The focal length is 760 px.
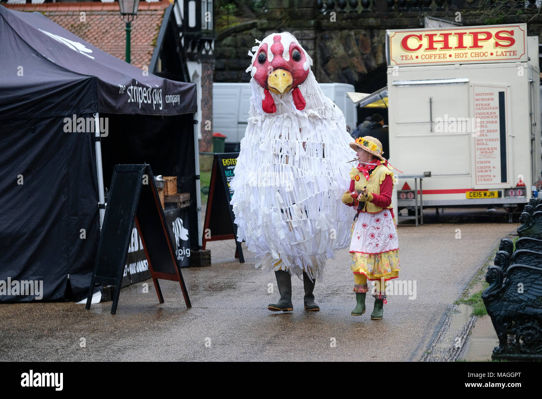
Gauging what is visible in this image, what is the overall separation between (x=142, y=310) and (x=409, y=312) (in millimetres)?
2586

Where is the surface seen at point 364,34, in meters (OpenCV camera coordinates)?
(2.80, -4.93, 22.80)

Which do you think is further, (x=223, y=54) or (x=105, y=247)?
(x=223, y=54)

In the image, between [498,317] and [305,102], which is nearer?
[498,317]

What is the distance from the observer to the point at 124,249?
7238 mm

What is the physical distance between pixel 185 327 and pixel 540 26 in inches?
698

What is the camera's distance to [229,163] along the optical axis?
10.7 m

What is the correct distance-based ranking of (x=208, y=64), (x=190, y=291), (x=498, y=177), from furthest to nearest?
(x=208, y=64)
(x=498, y=177)
(x=190, y=291)

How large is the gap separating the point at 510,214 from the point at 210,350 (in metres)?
9.68

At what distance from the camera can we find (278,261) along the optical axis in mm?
6895

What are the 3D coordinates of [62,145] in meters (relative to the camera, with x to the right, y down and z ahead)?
(-2.16, -0.56, 7.86)

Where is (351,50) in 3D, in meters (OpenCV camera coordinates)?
(2.43, -4.48, 22.95)

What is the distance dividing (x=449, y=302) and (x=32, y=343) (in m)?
3.89

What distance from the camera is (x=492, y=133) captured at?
13.6 meters

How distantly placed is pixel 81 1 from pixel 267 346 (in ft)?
34.4

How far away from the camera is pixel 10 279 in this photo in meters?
7.85

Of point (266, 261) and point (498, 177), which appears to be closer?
point (266, 261)

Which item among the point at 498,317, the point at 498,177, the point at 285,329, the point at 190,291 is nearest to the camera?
the point at 498,317

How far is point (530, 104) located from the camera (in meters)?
13.7

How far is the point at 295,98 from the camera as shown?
263 inches

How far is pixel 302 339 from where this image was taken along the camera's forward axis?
20.2 feet

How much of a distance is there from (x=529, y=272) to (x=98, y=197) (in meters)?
4.45

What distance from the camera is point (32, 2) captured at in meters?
13.9
